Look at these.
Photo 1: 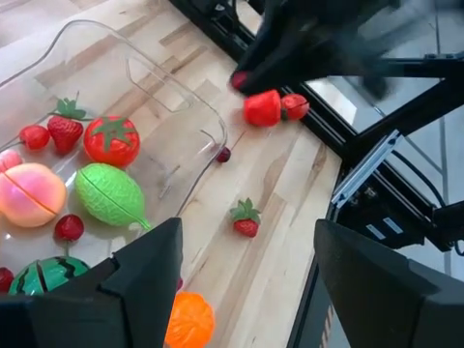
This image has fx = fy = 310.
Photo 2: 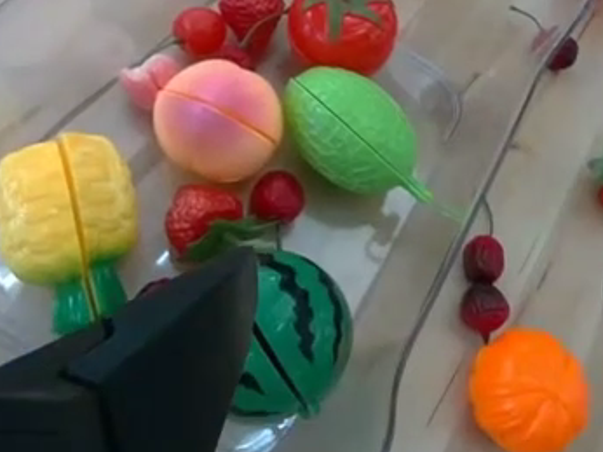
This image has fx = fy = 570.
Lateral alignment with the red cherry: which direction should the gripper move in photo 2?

right

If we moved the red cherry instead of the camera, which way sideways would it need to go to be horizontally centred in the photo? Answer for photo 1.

right

